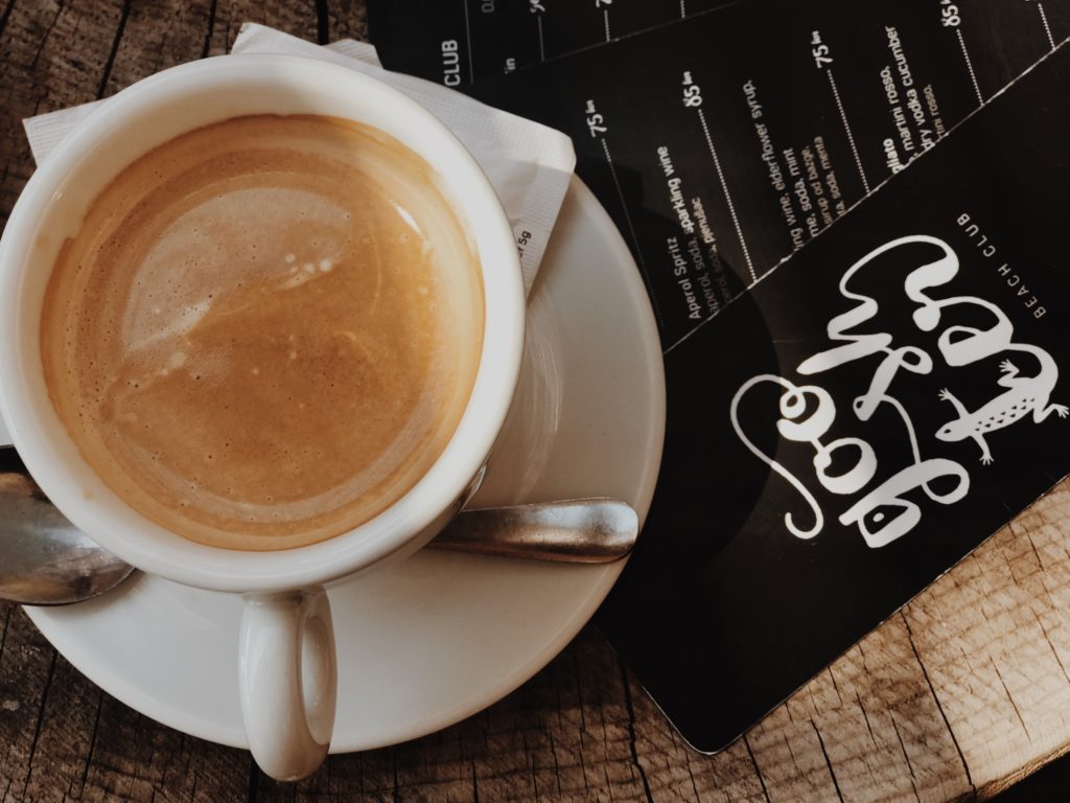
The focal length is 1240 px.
The spoon handle at pixel [545, 531] lies at a distance from the coffee in cup at pixel [265, 329] of about 7cm.
The white saucer at pixel [434, 594] and the point at [427, 260] are 7cm apart.
From where the picture was taken, the coffee in cup at pixel [265, 329] is about 24cm away.
